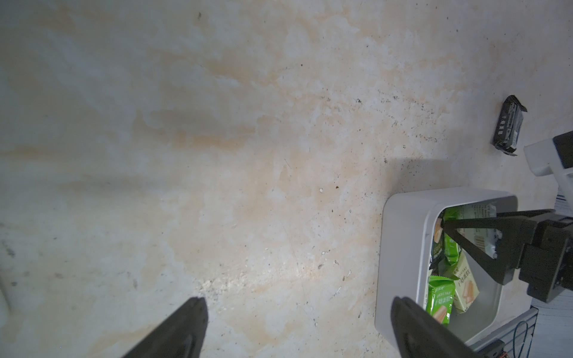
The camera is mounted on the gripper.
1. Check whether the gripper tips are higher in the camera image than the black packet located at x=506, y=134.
no
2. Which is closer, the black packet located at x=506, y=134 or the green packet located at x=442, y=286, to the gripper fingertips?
green packet
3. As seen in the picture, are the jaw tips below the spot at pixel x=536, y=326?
no
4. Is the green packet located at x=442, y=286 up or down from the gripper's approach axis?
down
